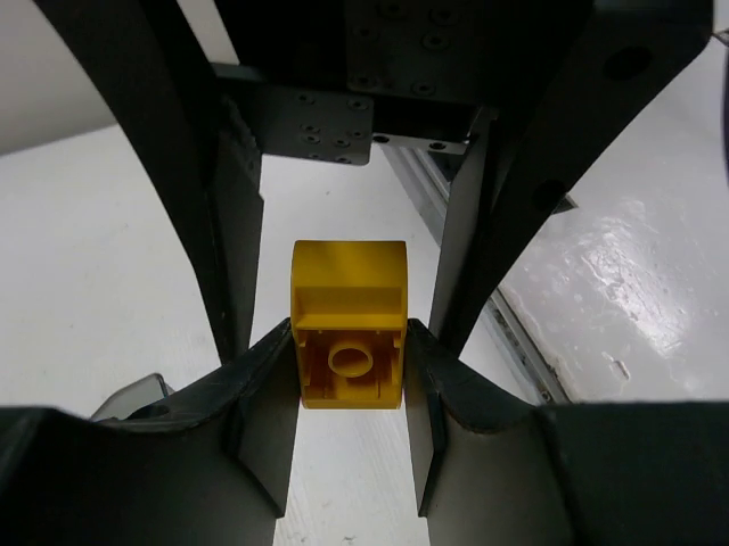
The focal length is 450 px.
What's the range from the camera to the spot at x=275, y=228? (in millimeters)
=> 488 millimeters
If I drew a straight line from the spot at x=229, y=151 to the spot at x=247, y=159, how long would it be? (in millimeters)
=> 17 millimeters
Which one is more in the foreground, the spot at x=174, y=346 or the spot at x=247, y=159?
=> The spot at x=247, y=159
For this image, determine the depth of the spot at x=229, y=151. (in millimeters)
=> 111 millimeters
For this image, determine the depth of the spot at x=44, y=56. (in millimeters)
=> 529 millimeters
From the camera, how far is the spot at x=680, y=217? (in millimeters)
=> 480 millimeters
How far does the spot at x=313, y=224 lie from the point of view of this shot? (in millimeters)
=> 490 millimeters
